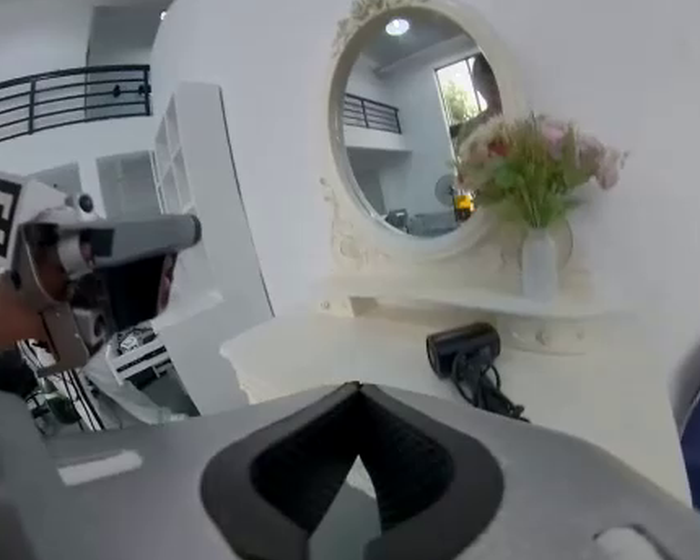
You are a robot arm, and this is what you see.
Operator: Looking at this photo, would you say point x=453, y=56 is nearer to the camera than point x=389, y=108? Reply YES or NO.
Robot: YES
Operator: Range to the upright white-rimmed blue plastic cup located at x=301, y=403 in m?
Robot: not in view
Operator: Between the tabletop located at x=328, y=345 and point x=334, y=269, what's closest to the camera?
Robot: the tabletop located at x=328, y=345
